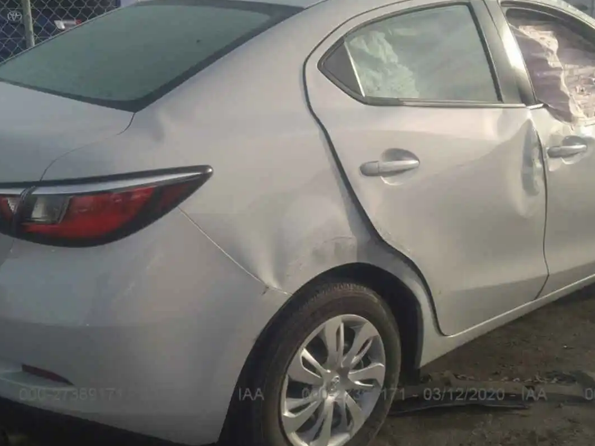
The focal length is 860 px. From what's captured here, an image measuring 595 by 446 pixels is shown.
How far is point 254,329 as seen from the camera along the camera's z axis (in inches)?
100

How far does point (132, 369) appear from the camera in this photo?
238cm

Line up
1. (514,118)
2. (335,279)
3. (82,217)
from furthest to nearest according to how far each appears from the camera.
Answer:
(514,118) → (335,279) → (82,217)

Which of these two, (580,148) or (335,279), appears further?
(580,148)

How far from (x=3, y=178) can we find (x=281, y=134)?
2.70 feet

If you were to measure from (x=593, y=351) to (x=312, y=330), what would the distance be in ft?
6.02

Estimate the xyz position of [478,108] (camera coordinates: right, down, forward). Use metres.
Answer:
(0.68, -0.44, 3.23)

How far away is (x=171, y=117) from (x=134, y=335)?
0.64m

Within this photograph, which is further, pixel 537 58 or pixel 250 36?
pixel 537 58

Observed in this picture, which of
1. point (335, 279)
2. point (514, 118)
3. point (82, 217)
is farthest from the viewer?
point (514, 118)

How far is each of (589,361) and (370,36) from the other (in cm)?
187

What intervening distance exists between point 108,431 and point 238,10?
1.54m

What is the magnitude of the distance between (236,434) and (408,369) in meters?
0.82

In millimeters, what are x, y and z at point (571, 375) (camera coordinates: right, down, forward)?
(1180, 657, 3730)

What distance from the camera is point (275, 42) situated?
2.80m

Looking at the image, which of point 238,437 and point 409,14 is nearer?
point 238,437

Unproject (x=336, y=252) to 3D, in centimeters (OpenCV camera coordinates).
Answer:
(12, 9, 269)

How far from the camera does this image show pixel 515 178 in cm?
329

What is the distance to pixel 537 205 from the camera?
340cm

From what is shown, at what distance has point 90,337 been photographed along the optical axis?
7.62 ft

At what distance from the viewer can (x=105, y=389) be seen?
2.41 meters

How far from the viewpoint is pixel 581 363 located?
3861 mm

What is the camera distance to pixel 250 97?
264cm
